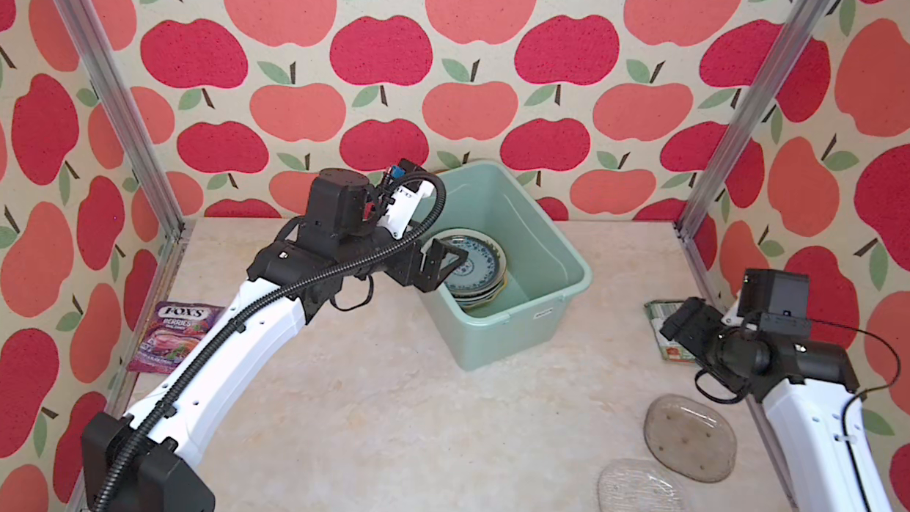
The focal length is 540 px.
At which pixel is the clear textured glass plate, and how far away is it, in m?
(616, 492), 0.854 m
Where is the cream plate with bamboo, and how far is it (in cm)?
(494, 294), 107.3 cm
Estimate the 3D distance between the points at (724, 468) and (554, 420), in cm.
27.2
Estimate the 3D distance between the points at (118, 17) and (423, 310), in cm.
74.8
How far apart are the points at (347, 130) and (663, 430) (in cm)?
81.2
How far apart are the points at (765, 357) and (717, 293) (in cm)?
70.4
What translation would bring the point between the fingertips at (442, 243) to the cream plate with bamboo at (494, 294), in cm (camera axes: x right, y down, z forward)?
12.8, 8.4, 32.2
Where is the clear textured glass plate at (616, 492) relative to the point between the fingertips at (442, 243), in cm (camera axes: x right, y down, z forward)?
28.4, 39.0, 10.3
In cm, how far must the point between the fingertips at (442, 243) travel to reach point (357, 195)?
20.0
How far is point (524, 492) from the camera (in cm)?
86.0
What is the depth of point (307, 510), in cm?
84.1
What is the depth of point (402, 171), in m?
0.642
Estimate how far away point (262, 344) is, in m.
0.509
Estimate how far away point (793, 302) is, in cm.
57.9
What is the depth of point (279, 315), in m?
0.517
